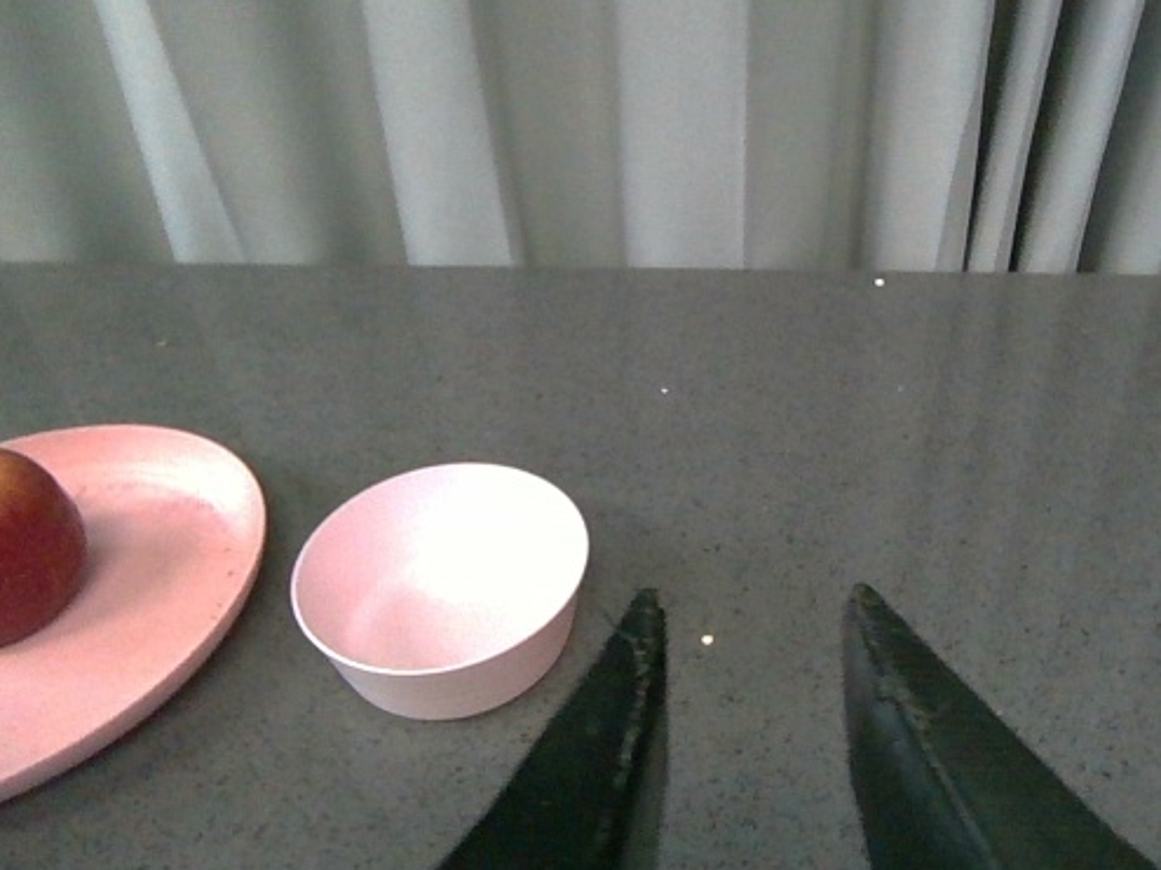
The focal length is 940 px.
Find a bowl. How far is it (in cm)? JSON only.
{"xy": [437, 592], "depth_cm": 42.7}
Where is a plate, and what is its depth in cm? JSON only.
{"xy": [151, 615], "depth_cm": 41.4}
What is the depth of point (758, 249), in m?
0.703
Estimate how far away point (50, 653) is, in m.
0.396
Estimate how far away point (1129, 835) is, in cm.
32.8
